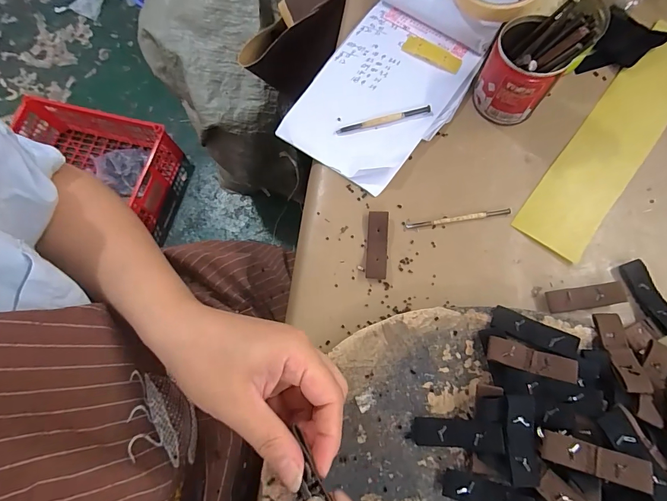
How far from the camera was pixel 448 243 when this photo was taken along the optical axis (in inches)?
13.18

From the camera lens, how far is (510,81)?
319 mm

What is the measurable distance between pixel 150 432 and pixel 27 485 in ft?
0.270

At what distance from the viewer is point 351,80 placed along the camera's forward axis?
0.382m

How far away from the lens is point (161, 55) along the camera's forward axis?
813 millimetres

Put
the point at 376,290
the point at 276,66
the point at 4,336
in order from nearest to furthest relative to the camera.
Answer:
the point at 4,336
the point at 376,290
the point at 276,66

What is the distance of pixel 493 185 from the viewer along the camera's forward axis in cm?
35.1

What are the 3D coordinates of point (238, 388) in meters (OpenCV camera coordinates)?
(-0.052, 0.076, 0.198)

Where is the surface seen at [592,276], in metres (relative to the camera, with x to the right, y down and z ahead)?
(0.233, 0.023, 0.325)

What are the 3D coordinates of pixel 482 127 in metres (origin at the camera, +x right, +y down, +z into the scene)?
(0.153, -0.126, 0.372)

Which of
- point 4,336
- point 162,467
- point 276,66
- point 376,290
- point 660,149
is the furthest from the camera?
point 276,66

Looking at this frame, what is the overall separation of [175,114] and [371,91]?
3.565 ft

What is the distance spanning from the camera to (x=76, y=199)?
0.890 ft

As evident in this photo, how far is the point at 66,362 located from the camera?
20.3cm

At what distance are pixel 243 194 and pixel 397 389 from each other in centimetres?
95.3

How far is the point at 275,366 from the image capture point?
0.670 ft

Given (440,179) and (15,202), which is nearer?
(15,202)

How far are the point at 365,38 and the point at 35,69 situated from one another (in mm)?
1605

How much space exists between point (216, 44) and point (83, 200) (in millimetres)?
653

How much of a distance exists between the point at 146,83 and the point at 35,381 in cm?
140.6

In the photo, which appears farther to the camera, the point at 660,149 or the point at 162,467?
the point at 660,149

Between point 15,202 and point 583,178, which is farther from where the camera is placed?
point 583,178

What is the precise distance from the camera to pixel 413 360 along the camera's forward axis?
294 millimetres
